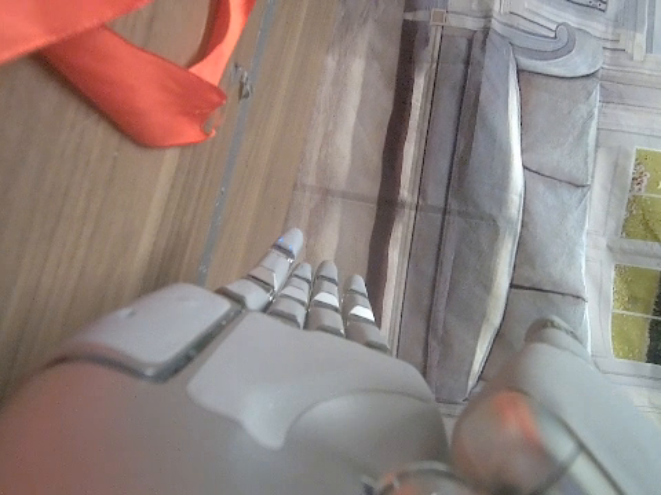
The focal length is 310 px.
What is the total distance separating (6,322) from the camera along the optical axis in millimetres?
117

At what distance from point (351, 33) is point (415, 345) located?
0.518 m

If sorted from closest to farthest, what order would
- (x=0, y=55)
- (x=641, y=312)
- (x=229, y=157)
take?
(x=0, y=55), (x=229, y=157), (x=641, y=312)

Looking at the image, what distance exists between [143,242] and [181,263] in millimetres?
46

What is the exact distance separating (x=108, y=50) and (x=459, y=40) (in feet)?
1.834

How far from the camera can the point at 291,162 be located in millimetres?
478

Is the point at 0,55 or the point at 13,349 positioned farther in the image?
the point at 13,349

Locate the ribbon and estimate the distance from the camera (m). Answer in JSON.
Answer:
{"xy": [113, 62], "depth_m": 0.126}

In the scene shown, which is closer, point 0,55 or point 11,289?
point 0,55

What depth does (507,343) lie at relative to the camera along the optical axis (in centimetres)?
48.5

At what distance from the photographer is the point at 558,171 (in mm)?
516

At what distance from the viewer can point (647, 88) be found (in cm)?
51.8

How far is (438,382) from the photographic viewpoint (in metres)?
0.489

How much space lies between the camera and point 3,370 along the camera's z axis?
12.0cm

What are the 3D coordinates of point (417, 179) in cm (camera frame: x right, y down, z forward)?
(15.0, -10.6, 51.4)

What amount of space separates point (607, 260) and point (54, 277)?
710 millimetres

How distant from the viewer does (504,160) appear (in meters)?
0.488

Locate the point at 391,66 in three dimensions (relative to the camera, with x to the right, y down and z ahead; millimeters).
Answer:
(109, -292, 539)
